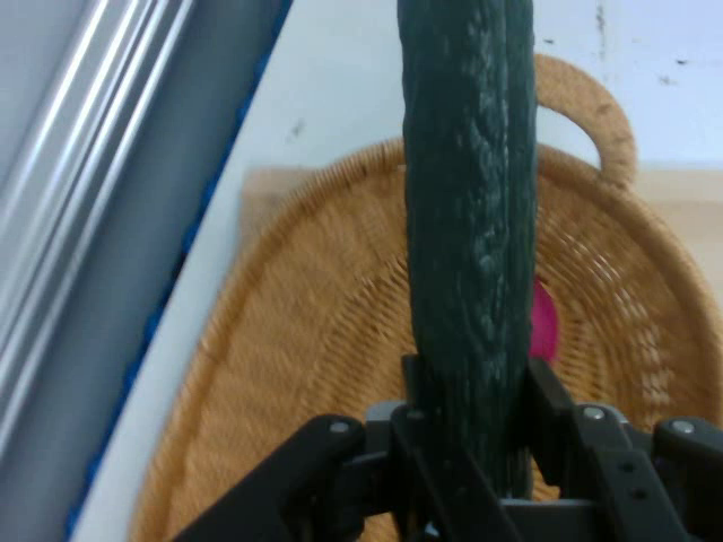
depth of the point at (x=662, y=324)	37 cm
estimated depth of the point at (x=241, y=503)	11 cm
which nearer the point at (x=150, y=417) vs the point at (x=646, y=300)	The point at (x=646, y=300)
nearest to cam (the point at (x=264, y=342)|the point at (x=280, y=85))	The point at (x=264, y=342)
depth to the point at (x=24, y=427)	45 cm
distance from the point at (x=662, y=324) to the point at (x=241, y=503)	31 cm
